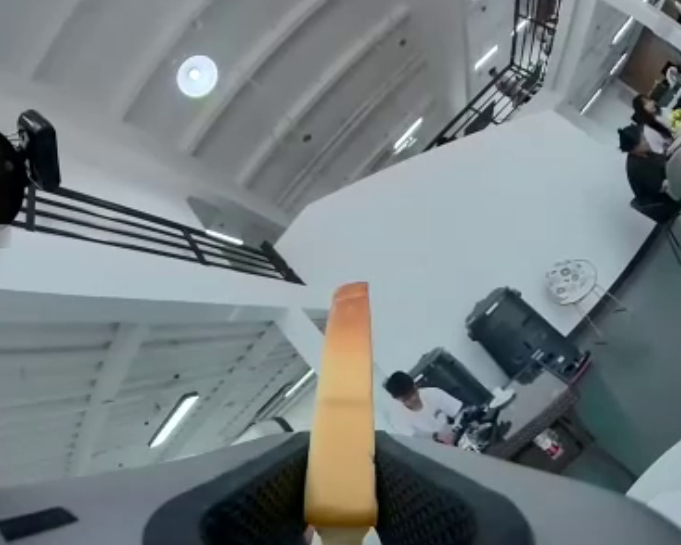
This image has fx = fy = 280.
distant one of the spot at pixel (487, 173), the spot at pixel (160, 117): The spot at pixel (160, 117)
camera range to the spot at pixel (132, 288): 1.39 metres
the spot at pixel (553, 284) z-depth: 2.46 metres
the spot at pixel (401, 301) range from camera: 3.24 metres
estimated 3D distance, the spot at pixel (553, 284) to the spot at pixel (487, 173): 1.53 metres
